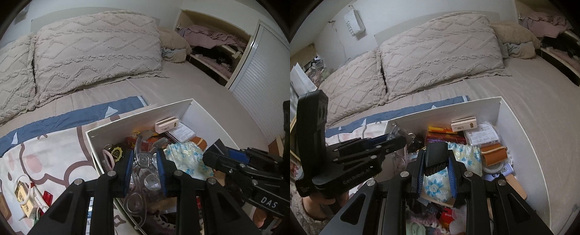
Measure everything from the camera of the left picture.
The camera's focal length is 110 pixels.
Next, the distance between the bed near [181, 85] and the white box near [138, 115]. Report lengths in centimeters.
48.1 cm
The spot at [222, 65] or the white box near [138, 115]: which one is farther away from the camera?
The spot at [222, 65]
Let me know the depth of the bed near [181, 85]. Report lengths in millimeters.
566 mm
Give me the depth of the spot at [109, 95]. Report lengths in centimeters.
38.8 cm
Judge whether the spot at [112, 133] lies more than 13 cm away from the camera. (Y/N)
Y
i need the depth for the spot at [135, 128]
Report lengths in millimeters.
208 mm
